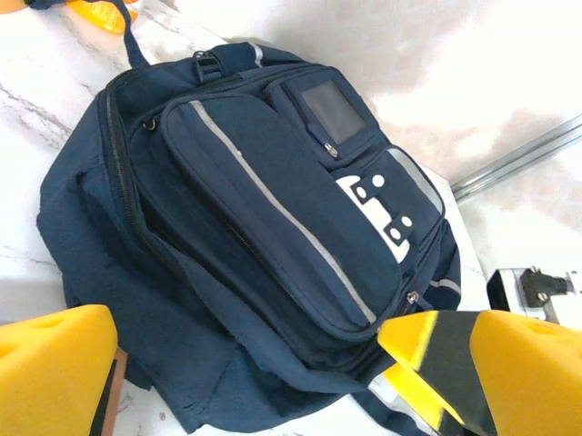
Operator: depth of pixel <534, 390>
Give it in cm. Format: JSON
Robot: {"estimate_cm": 7.2}
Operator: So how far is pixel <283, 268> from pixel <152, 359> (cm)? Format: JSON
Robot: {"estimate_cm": 10.1}
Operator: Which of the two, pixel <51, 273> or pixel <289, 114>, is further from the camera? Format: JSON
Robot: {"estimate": "pixel <289, 114>"}
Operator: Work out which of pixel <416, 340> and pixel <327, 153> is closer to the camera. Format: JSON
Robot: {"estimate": "pixel <416, 340>"}
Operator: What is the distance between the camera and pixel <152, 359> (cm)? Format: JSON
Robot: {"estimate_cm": 20.3}
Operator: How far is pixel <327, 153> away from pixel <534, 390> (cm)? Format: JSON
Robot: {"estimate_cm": 34.2}
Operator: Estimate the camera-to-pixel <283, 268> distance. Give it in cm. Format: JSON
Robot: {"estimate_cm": 25.5}
